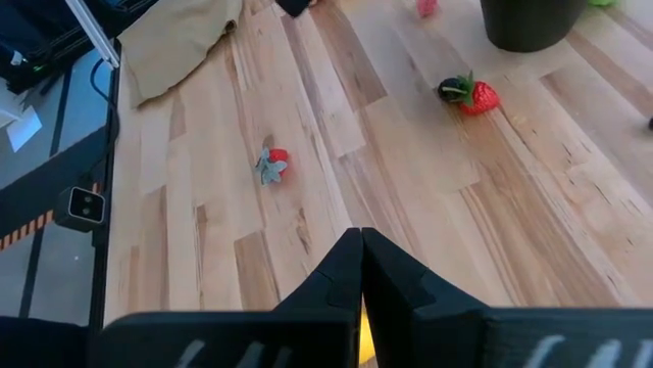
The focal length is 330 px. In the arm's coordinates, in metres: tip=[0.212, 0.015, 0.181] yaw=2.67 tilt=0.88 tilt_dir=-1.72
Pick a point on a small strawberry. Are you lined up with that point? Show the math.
Small strawberry: pixel (270, 168)
Spot straight below the gripper: (429, 306)
Offset right in the image ≈ -0.146 m
Offset up in the image ≈ 0.144 m
Image right, in the arm's axes = (cos(yaw), sin(yaw)) = (cos(2.67), sin(2.67)) = (-0.891, 0.454)
Image up, in the arm's axes = (-sin(yaw), cos(yaw)) = (-0.454, -0.891)
Move = offset right · image right + offset up · image up = -0.146 · (-0.891, 0.454) + 0.144 · (-0.454, -0.891) = (0.065, -0.195) m
Goal = tip + move = (0.212, 0.015) + (0.065, -0.195) = (0.277, -0.180) m
Length of the move = √(0.065² + (-0.195)²) = 0.206 m
Lined up (within 0.02 m)? 0.206 ≥ 0.02, so no
